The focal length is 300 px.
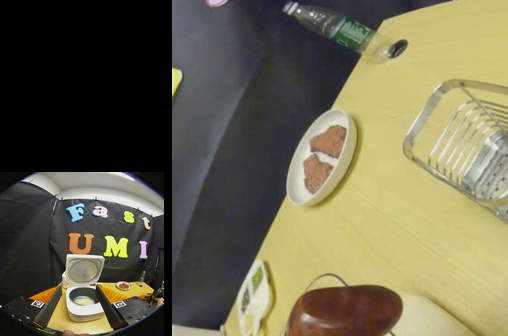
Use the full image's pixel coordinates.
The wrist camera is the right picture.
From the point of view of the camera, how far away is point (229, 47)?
0.643 metres

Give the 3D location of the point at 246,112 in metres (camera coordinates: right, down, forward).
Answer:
(-0.225, -0.162, 0.686)

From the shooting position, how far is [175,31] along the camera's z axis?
0.590 metres

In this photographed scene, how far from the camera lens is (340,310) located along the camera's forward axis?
67 millimetres

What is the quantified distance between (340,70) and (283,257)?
552 mm

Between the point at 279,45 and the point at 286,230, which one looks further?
the point at 279,45

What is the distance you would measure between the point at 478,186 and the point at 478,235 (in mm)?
52

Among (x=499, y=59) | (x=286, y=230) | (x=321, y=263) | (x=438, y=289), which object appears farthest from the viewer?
(x=286, y=230)

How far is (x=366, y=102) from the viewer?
0.526 m

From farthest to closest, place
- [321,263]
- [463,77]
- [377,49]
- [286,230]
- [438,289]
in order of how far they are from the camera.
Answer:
[286,230], [377,49], [321,263], [463,77], [438,289]

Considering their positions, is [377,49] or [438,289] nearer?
[438,289]

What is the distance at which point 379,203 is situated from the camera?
1.204ft

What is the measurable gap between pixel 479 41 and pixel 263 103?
0.525m

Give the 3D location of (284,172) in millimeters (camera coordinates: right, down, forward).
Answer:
(-140, 11, 739)

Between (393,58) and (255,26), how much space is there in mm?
385

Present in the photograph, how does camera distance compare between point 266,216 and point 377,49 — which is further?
point 266,216

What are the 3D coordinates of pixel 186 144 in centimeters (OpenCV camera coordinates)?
(-37.4, -8.2, 65.3)

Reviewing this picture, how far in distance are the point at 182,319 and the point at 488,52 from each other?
1024 millimetres

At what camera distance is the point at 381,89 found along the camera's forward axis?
0.499 meters

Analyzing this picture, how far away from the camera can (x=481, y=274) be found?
0.667 ft

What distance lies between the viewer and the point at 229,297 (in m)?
0.721

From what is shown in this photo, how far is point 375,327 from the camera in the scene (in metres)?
0.065

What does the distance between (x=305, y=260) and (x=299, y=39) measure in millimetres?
616
